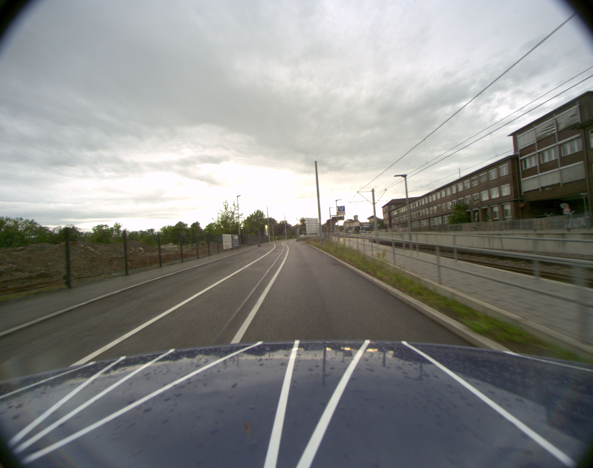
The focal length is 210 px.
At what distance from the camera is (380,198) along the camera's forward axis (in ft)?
90.8

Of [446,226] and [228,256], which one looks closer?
[228,256]

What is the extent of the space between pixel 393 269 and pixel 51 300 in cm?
1065

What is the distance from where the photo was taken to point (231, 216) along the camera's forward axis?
199ft

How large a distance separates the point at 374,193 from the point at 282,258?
1822 cm

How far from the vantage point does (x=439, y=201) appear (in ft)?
210

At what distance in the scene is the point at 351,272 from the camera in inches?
343

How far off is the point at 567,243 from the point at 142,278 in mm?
21142

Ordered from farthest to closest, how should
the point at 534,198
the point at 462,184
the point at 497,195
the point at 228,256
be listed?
the point at 462,184, the point at 497,195, the point at 534,198, the point at 228,256

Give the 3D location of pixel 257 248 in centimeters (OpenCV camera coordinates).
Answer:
(-572, 173, 2999)

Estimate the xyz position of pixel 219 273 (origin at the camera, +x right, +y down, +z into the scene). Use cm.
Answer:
(-371, 175, 992)

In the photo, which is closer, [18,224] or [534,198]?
[534,198]

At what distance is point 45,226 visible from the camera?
229 ft

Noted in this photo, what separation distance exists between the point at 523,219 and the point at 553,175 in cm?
851

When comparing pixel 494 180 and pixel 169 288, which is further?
pixel 494 180

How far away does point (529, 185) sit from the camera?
36.0m

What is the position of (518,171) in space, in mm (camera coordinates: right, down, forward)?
(40085, -11752, 37863)

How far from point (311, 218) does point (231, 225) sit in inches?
1168

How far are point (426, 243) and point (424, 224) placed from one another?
193ft

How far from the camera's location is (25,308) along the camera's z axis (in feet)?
17.9

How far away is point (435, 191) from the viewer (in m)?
65.4

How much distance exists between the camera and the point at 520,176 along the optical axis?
37.6 meters

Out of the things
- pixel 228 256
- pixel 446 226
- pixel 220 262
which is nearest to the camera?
pixel 220 262
